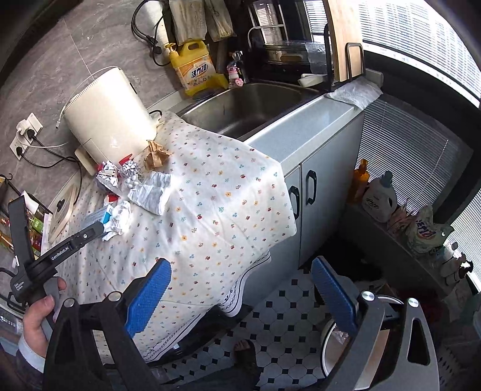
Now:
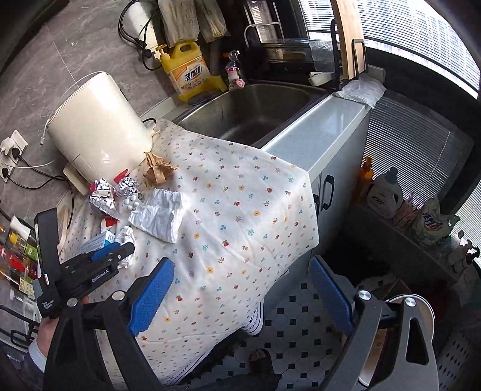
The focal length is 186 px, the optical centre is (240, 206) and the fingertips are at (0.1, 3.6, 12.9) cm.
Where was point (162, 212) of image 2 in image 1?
[155, 190]
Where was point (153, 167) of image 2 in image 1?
[152, 153]
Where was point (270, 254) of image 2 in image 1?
[241, 234]
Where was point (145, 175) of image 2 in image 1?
[145, 159]
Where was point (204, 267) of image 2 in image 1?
[180, 235]
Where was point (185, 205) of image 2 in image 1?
[173, 185]
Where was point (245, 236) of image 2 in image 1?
[216, 212]
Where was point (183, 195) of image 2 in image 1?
[173, 177]
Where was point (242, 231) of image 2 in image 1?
[214, 208]
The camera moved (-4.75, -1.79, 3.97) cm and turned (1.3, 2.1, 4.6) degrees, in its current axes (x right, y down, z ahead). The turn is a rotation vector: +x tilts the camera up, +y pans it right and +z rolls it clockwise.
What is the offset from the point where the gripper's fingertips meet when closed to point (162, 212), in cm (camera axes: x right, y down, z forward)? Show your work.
Same point in image 1: (155, 190)
Lens distortion: too large to triangulate
Estimated depth ≈ 26.0 cm
Right of the camera ≈ -11.7 cm
Down from the camera ≈ 1.0 cm
From the fingertips = (right, down, depth) - fingertips = (-11.7, 1.0, 26.0) - (0.1, 3.6, 12.9) = (-11.8, -2.6, 13.1) cm
Between the fingers? no
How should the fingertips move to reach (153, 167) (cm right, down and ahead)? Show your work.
Same point in image 1: (152, 153)
Lens distortion: too large to triangulate
Estimated depth ≈ 28.2 cm
Right of the camera ≈ -14.5 cm
Down from the camera ≈ -6.5 cm
From the fingertips = (right, down, depth) - fingertips = (-14.5, -6.5, 28.2) - (0.1, 3.6, 12.9) = (-14.6, -10.1, 15.3) cm
Between the fingers? no
